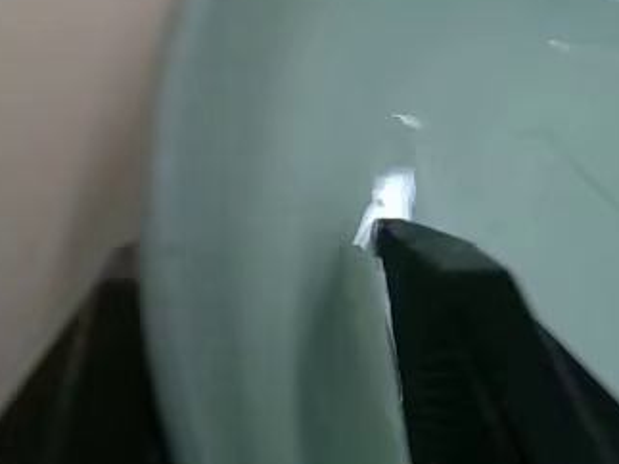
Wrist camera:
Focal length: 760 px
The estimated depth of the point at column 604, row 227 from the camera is 11.8 cm.
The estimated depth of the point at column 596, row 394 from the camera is 6.8 cm.
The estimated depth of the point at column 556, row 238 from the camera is 11.6 cm.
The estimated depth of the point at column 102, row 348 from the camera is 6.7 cm.
